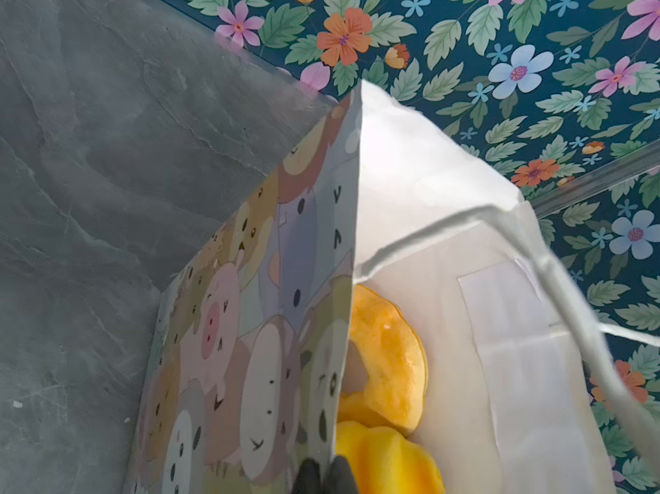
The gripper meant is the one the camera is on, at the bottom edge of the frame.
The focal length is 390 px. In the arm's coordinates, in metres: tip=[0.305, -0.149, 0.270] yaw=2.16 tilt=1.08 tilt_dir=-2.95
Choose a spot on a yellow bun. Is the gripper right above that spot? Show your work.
Yellow bun: at (397, 475)
Where the gripper would land: (233, 482)
Gap right in the image ≈ 0.085 m
Gap up in the image ≈ 0.002 m
Image right, in the arm's axes = (cos(yaw), sin(yaw)) = (cos(2.16), sin(2.16)) = (-0.556, 0.831)
Image up, in the arm's axes = (-sin(yaw), cos(yaw)) = (-0.831, -0.556)
Move = gap right · image right + gap up · image up = 0.085 · (-0.556, 0.831) + 0.002 · (-0.831, -0.556) = (-0.049, 0.070) m
Goal = tip + move = (0.305, -0.149) + (-0.049, 0.070) = (0.256, -0.079) m
Distance to move = √((-0.049)² + 0.070²) = 0.085 m
Lined up (within 0.02 m)? 0.085 ≥ 0.02, so no
